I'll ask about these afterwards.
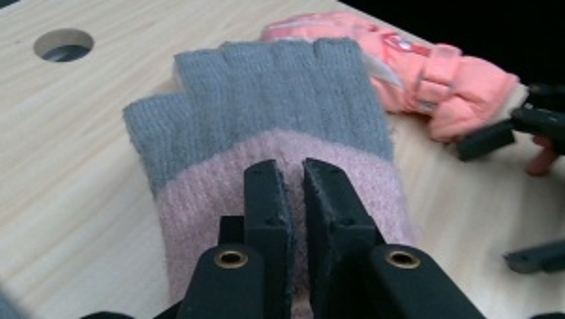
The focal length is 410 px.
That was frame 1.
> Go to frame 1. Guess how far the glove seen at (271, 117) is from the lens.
Somewhere near 14.9 centimetres.
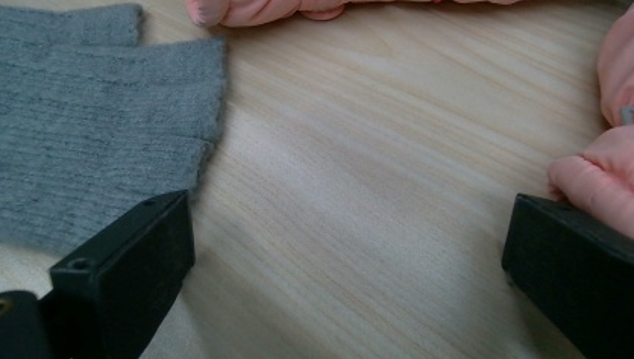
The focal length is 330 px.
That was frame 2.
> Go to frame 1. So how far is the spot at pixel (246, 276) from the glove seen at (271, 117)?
Best guess: 9.0 centimetres.
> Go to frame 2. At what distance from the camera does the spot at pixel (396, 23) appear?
It's 14.7 centimetres away.
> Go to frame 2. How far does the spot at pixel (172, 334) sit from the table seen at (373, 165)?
Close to 8.0 centimetres.
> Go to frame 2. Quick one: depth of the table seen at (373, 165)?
11.4 centimetres from the camera.
